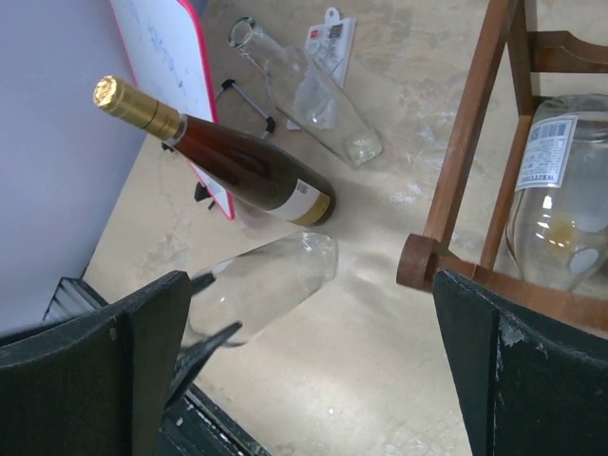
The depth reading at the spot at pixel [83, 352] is 8.1 cm.
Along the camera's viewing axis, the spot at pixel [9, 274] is 75.9 cm out.
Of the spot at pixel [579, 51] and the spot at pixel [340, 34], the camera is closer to the spot at pixel [579, 51].
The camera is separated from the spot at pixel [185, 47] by 44.3 cm.
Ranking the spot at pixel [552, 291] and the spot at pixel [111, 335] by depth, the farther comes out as the spot at pixel [552, 291].
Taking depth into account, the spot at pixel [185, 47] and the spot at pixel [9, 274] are 58.9 cm apart.
